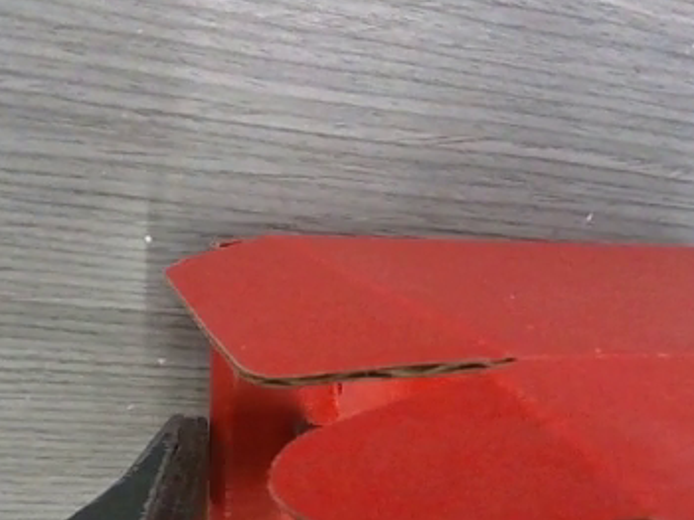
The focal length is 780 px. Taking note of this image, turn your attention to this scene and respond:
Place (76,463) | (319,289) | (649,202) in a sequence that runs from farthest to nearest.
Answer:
(649,202), (76,463), (319,289)

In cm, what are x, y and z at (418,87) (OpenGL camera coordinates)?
(1.5, 3.7, -17.8)

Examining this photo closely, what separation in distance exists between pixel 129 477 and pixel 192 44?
0.090 metres

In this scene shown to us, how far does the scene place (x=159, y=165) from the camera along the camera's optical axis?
158 millimetres

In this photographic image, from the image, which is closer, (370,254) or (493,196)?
(370,254)

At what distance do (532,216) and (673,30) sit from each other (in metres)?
0.057

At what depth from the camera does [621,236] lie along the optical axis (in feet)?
0.660

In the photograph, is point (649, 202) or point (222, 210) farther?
point (649, 202)

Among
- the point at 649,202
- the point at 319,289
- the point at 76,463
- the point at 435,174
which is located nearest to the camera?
the point at 319,289

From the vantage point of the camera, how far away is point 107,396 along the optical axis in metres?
0.157

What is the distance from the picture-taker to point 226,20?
161 mm

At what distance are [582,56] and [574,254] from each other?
4.7 cm

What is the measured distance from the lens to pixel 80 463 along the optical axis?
156mm

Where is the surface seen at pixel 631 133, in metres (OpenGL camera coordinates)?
(0.068, 0.030, -0.199)

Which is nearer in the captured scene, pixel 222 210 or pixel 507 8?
pixel 222 210

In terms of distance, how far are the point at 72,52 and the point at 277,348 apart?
0.082 m

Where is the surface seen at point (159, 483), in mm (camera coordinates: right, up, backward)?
(-26, -31, -105)

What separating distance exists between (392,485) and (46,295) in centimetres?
10.0

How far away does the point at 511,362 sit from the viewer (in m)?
0.106

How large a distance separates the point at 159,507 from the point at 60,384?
0.068 meters

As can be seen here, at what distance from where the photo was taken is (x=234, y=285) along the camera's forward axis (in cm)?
13.6

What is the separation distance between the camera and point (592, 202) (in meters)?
0.197

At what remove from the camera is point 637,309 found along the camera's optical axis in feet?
0.442
